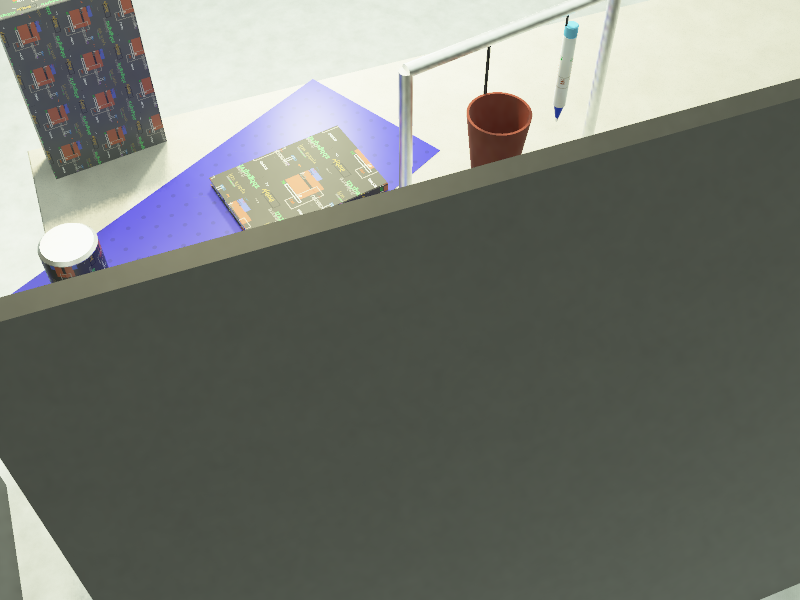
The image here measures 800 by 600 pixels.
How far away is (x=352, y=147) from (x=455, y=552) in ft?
2.041

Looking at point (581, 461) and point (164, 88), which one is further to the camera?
point (164, 88)

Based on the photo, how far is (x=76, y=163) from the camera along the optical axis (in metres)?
1.424

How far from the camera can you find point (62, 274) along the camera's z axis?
119.1cm

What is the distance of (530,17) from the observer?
1074 mm

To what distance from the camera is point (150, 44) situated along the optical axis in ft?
10.058

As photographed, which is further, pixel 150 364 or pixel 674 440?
pixel 674 440

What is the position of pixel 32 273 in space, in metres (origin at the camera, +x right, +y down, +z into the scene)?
(-0.942, -0.068, 2.470)

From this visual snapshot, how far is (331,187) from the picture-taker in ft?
4.575

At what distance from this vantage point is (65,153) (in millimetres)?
1402

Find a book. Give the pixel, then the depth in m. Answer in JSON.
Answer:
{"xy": [298, 180], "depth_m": 1.403}

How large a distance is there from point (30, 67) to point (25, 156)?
1575 mm

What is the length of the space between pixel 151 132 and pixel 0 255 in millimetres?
1255

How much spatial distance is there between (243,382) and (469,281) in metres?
0.191

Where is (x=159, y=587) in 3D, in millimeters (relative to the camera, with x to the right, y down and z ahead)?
(-235, 281, 941)

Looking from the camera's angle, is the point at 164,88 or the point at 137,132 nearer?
the point at 137,132

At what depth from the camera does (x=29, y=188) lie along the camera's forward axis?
2662mm

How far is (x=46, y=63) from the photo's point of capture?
128.7 cm
